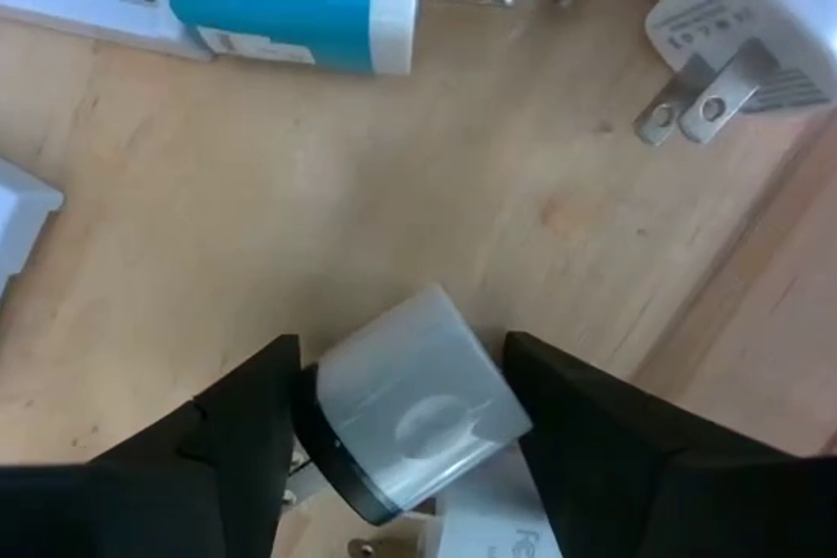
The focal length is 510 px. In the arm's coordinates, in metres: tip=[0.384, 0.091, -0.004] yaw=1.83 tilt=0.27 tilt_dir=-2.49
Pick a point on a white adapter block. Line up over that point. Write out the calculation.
White adapter block: pixel (416, 406)
Where the gripper would land: (413, 359)
Gap right in the image ≈ 0.001 m
Gap up in the image ≈ -0.001 m
Image right, in the arm's axes = (cos(yaw), sin(yaw)) = (cos(1.83), sin(1.83)) = (-0.256, 0.967)
Image up, in the arm's axes = (-sin(yaw), cos(yaw)) = (-0.967, -0.256)
Move = gap right × image right + gap up × image up = 0.001 × (-0.256, 0.967) + (-0.001) × (-0.967, -0.256) = (0.001, 0.001) m
Goal = tip + move = (0.384, 0.091) + (0.001, 0.001) = (0.385, 0.092) m
Length of the move = √(0.001² + 0.001²) = 0.001 m
Lined up to begin with (within 0.02 m)? 0.001 < 0.02, so yes
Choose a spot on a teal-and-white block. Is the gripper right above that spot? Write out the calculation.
Teal-and-white block: pixel (298, 31)
Where the gripper would land: (413, 359)
Gap right in the image ≈ -0.019 m
Gap up in the image ≈ 0.061 m
Image right, in the arm's axes = (cos(yaw), sin(yaw)) = (cos(1.83), sin(1.83)) = (-0.256, 0.967)
Image up, in the arm's axes = (-sin(yaw), cos(yaw)) = (-0.967, -0.256)
Move = gap right × image right + gap up × image up = -0.019 × (-0.256, 0.967) + 0.061 × (-0.967, -0.256) = (-0.054, -0.034) m
Goal = tip + move = (0.384, 0.091) + (-0.054, -0.034) = (0.330, 0.057) m
Length of the move = √((-0.054)² + (-0.034)²) = 0.064 m
Lined up (within 0.02 m)? 0.064 ≥ 0.02, so no
